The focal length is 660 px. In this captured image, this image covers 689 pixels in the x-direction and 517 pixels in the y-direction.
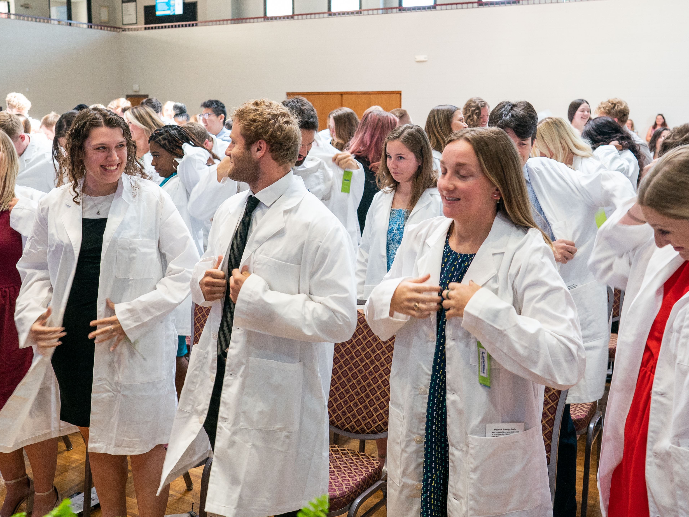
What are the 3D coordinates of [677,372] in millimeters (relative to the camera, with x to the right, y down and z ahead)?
(768, 263, 1541)

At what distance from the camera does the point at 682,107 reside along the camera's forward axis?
420 inches

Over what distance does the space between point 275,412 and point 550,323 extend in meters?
0.83

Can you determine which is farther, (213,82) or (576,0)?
(213,82)

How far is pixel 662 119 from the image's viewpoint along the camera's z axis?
34.6 ft

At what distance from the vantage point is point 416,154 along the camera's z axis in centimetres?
324

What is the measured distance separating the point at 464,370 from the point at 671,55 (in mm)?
10783

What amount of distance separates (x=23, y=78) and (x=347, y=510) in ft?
47.4

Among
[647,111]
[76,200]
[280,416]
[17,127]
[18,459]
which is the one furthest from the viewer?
[647,111]

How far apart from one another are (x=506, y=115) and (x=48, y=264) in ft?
6.86

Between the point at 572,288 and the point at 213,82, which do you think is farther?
the point at 213,82

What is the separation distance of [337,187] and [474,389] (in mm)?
2671

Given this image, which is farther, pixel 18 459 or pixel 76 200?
pixel 18 459

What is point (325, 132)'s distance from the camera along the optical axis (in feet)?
21.2

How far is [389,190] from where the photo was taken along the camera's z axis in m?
3.39

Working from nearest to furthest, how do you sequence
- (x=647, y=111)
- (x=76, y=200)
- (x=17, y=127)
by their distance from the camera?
(x=76, y=200) < (x=17, y=127) < (x=647, y=111)

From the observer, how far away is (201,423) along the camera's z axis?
2004mm

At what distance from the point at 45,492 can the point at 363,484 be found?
1.45m

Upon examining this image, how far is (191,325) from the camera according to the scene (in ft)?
9.52

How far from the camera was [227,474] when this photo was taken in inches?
75.3

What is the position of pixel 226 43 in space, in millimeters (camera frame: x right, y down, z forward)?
(-2652, -4798, 14634)

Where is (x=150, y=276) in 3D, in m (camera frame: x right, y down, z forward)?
(-0.72, 0.07, 2.40)

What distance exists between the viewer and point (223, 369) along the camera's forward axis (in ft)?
6.63
